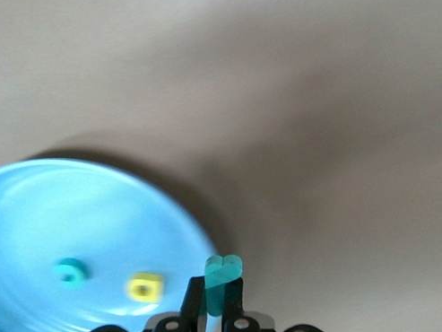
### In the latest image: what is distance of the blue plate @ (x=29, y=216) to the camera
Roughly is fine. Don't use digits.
twenty-five centimetres

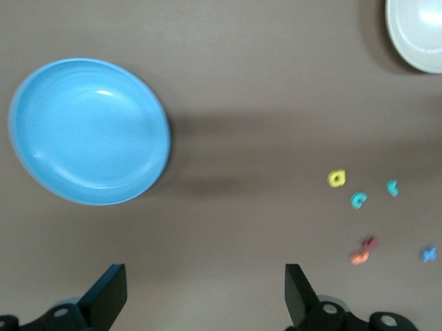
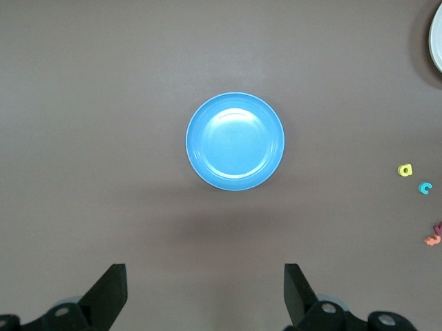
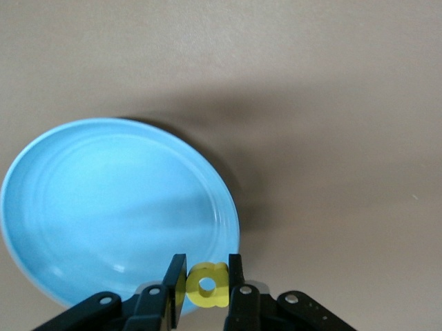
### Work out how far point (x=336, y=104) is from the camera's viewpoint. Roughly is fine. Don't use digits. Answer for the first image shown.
twenty-one centimetres

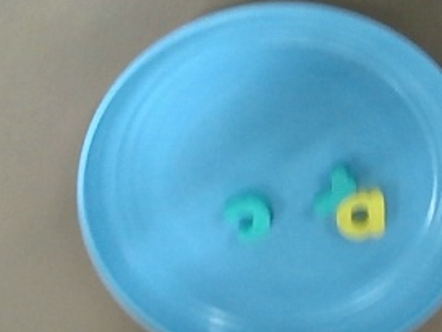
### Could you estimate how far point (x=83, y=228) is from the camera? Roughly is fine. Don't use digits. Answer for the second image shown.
forty-two centimetres

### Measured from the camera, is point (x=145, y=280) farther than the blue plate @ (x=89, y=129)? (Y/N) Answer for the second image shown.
Y

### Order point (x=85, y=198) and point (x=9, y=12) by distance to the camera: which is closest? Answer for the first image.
point (x=9, y=12)

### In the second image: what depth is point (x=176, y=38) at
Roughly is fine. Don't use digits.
thirty-five centimetres

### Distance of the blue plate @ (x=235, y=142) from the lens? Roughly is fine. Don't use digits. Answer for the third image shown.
fifty-five centimetres

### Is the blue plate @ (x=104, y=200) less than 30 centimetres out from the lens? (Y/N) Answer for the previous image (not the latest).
Y

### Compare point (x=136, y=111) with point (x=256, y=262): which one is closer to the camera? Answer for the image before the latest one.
point (x=136, y=111)

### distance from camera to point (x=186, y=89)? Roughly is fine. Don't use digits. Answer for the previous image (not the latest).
twenty-one centimetres

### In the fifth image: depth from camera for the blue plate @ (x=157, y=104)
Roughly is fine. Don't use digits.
thirty centimetres

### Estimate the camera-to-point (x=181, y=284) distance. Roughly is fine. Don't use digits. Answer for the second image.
forty-eight centimetres

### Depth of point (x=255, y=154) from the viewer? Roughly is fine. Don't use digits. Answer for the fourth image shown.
twenty-three centimetres

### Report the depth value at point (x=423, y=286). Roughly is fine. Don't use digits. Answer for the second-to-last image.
twenty-eight centimetres

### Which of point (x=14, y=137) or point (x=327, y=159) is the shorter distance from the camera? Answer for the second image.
point (x=14, y=137)

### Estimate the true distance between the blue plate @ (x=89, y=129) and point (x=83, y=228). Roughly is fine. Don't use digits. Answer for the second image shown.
sixteen centimetres

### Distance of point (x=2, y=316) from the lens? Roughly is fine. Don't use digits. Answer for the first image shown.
twenty-eight centimetres

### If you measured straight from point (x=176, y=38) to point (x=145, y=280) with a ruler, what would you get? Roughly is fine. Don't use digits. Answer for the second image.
thirty-nine centimetres

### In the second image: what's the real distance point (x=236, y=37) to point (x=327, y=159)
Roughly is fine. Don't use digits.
twenty-three centimetres

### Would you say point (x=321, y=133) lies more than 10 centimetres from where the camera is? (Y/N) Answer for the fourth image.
Y

